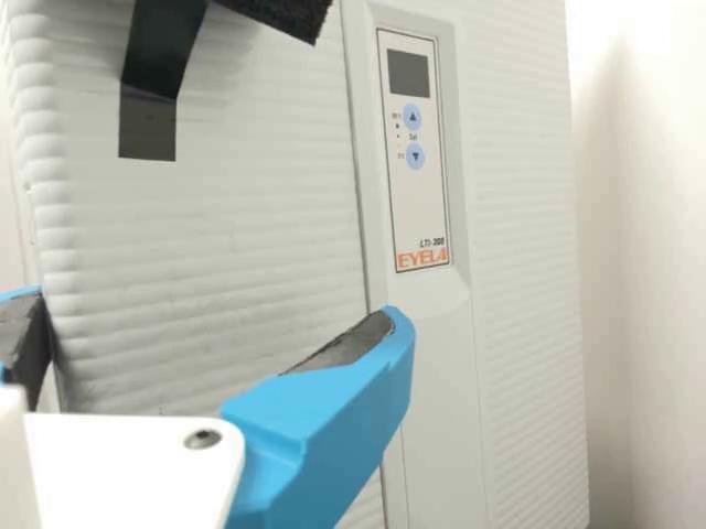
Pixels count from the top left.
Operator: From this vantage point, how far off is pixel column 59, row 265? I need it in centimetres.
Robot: roughly 11.3 cm
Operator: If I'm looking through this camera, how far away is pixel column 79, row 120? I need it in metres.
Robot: roughly 0.115 m
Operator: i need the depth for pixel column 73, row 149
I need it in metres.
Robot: roughly 0.114 m
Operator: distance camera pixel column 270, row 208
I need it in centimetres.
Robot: roughly 14.6 cm
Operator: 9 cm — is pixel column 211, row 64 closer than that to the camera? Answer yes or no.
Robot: no
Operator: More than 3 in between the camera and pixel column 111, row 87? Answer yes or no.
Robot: yes
